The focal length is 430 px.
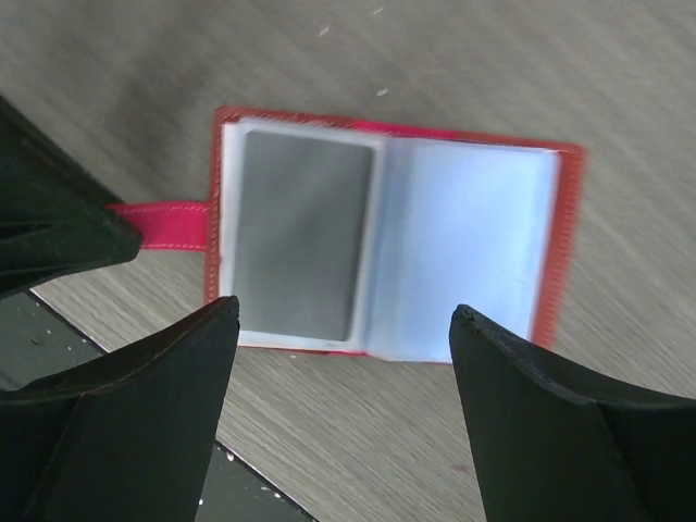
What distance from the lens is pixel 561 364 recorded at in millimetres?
90

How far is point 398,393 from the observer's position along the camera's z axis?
0.20 metres

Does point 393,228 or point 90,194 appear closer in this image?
point 90,194

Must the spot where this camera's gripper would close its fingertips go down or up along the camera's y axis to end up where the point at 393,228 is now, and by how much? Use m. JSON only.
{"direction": "up", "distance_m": 0.031}

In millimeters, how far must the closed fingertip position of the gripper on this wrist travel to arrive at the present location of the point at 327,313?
40

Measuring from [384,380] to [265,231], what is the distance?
8.9 cm

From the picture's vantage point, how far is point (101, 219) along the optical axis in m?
0.14

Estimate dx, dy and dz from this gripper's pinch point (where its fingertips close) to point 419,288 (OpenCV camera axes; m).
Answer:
(0.033, -0.006, 0.036)

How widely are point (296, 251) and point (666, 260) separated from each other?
168 millimetres

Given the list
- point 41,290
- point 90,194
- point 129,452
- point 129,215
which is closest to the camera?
point 129,452

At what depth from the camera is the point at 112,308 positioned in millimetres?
195

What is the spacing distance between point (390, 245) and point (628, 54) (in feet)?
0.42

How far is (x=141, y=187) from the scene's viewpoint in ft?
0.61

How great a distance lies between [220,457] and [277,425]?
3.3 cm

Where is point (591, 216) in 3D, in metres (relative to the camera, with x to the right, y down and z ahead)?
(0.108, -0.019, 0.189)

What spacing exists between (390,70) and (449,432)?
169 millimetres

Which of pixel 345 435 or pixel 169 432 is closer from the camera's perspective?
pixel 169 432

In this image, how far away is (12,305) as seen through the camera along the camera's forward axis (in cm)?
19.4

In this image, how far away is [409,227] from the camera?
18.2 centimetres

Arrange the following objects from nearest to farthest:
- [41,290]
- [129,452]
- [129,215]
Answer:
[129,452], [129,215], [41,290]

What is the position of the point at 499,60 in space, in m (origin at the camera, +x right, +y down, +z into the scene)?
(0.063, -0.084, 0.178)

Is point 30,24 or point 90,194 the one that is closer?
point 90,194

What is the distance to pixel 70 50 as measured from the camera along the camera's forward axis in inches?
6.96

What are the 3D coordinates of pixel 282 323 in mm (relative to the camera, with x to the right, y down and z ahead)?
(-30, 28, 190)

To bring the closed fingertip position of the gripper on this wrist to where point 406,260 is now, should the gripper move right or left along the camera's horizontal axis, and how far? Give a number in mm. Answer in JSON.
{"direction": "right", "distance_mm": 27}

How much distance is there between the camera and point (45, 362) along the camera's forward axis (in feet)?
0.65

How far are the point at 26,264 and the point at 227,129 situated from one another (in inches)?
3.50
